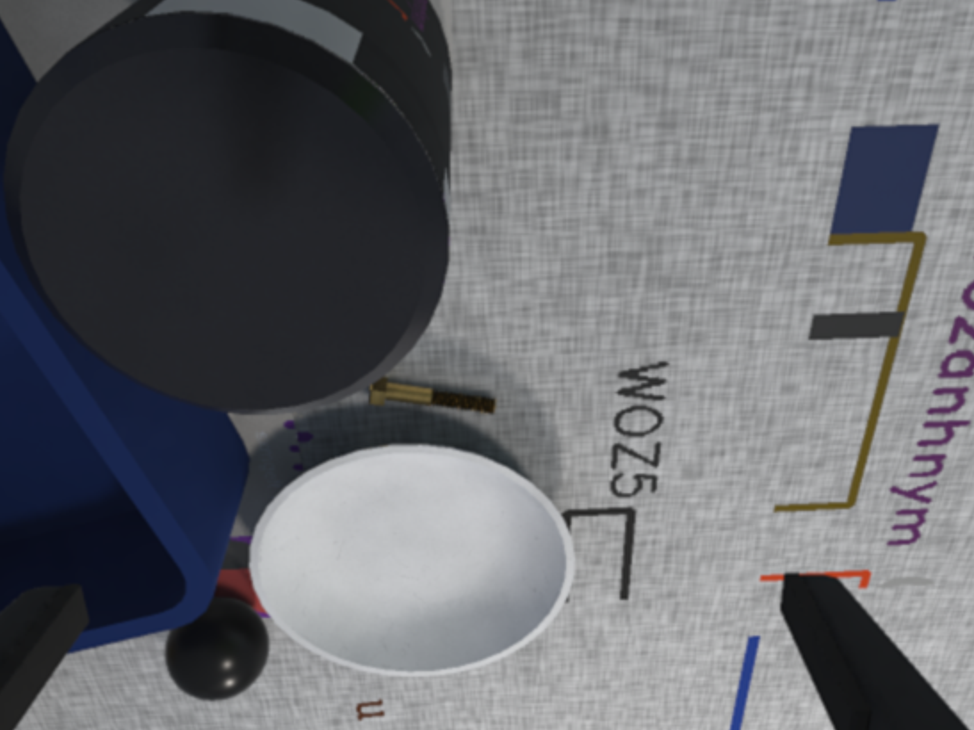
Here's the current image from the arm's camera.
vertical offset, wrist-cam image, gripper line to the ball
Answer in cm. -> down by 14.6 centimeters
What forward advance puts the fingertips level with the bowl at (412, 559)? Answer in cm. -> 20.0 centimeters
Sighting down the gripper, is the bolt within 2 centimeters of that line? True or false? -> false
How would the gripper need to translate, in its own coordinates, for its tips to touch the can? Answer in cm. -> left by 3.4 centimeters / up by 3.9 centimeters / forward by 5.7 centimeters
